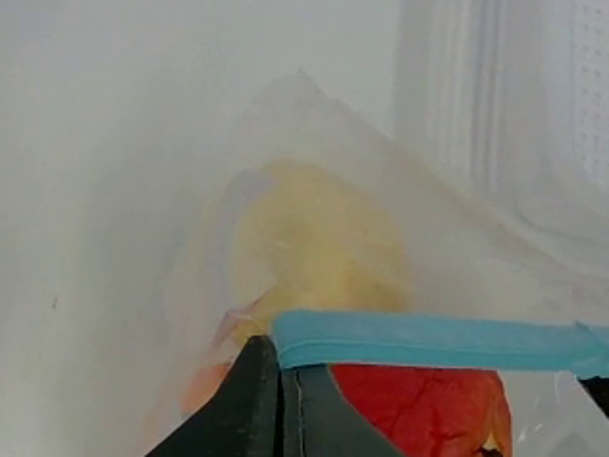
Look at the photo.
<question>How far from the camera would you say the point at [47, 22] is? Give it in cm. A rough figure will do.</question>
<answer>About 42 cm</answer>
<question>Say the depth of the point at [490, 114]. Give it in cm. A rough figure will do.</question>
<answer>About 47 cm</answer>
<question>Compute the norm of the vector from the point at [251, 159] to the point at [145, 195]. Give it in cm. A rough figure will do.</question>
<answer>About 6 cm</answer>
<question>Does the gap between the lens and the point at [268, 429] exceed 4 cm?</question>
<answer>Yes</answer>
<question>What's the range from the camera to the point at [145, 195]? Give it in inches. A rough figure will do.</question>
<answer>About 16 in</answer>
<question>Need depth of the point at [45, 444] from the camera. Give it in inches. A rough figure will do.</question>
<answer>About 14 in</answer>
